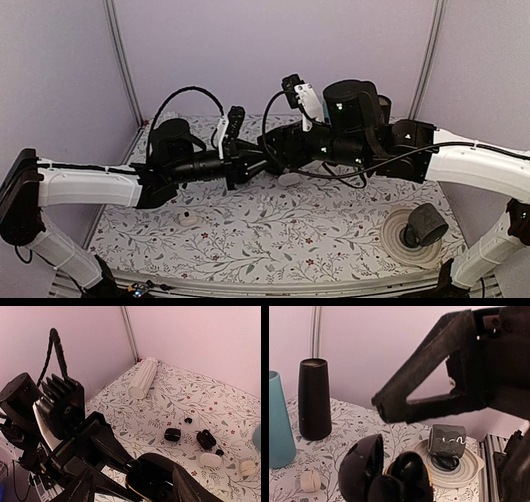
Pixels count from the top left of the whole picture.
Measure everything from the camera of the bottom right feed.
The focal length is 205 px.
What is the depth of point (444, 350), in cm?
10.8
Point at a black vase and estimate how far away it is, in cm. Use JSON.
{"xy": [313, 399], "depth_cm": 48.1}
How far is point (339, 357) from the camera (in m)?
0.759
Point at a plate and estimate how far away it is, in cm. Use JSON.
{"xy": [471, 470], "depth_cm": 51.9}
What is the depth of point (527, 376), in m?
0.105
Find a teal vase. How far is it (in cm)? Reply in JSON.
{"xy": [271, 419], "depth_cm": 35.7}
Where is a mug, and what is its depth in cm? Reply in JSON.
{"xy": [448, 440], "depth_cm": 50.6}
